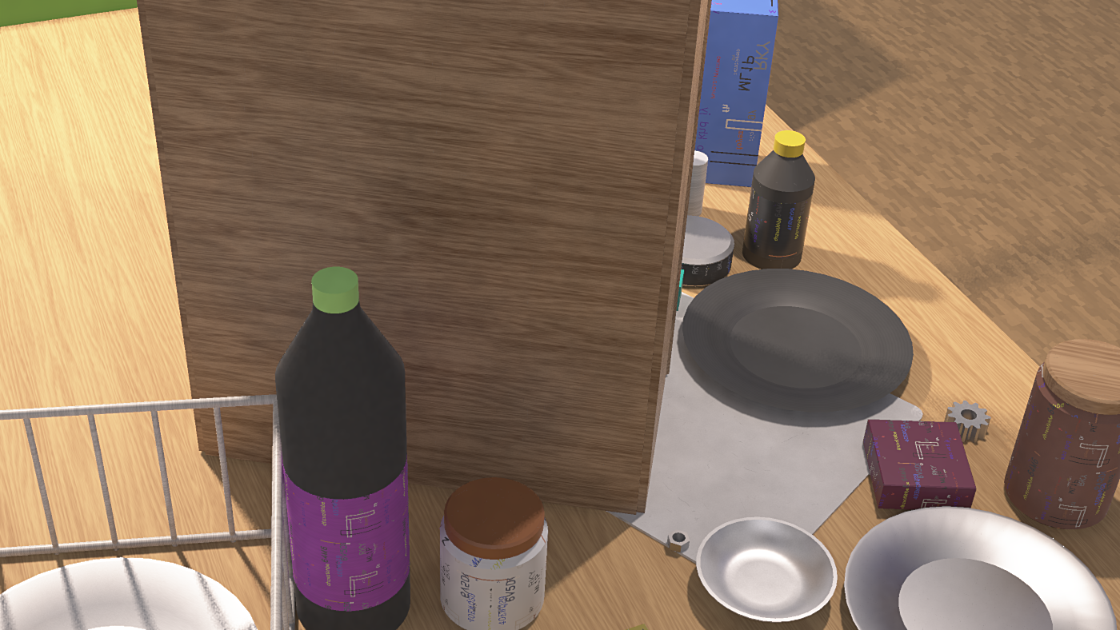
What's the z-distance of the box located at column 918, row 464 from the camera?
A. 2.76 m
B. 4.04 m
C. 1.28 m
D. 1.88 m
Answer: C
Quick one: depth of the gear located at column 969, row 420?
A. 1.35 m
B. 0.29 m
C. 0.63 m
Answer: A
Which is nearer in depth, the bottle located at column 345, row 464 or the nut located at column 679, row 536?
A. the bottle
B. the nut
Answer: A
